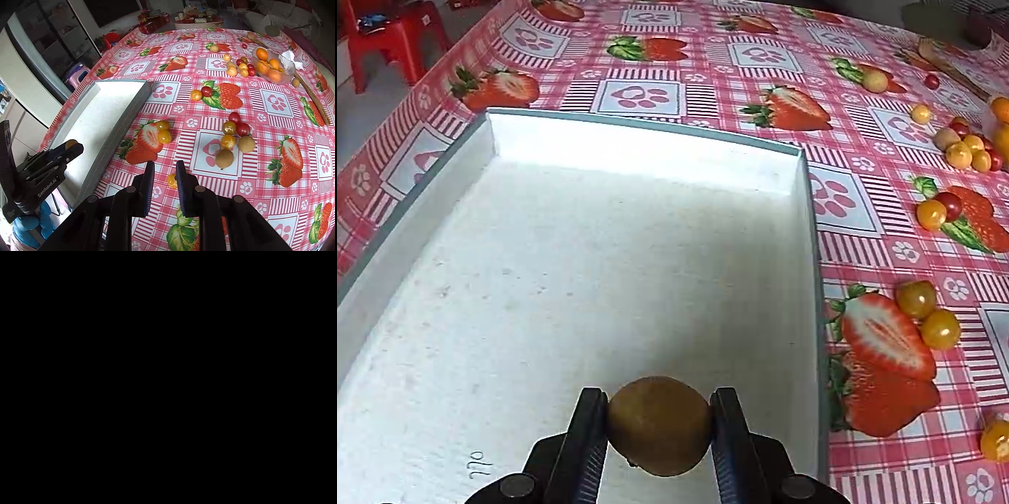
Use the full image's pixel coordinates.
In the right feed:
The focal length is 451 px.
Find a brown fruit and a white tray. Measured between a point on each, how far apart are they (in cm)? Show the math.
Brown fruit: at (660, 426), depth ≈ 10.7 cm
White tray: at (806, 240), depth ≈ 21.2 cm
Offset across the image ≈ 9.2 cm
Depth offset = 21.2 - 10.7 = 10.5 cm
Straight-line distance = √(offset across the image² + depth offset²) = √(9.2² + 10.5²) = 14.0 cm
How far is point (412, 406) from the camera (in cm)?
16.9
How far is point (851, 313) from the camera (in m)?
0.220
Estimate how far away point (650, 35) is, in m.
0.465
